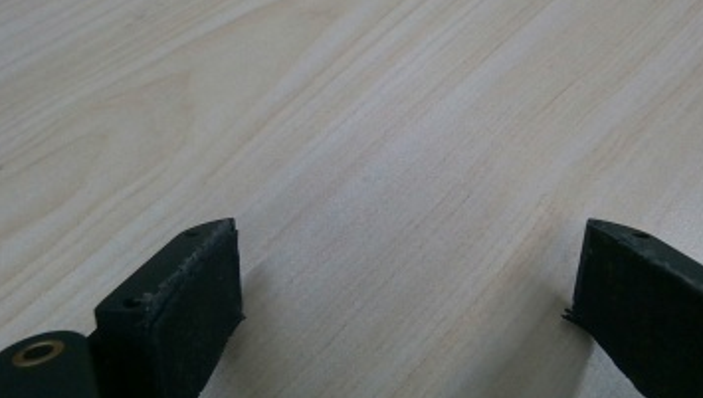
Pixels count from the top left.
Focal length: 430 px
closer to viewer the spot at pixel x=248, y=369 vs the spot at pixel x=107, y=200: The spot at pixel x=248, y=369
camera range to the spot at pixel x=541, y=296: 4 in
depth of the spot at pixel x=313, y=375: 4 in
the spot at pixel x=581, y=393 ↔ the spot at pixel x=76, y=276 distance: 5 in
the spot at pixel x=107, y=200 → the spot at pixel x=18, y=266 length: 1 in
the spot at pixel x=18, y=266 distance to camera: 5 in
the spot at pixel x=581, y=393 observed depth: 4 in
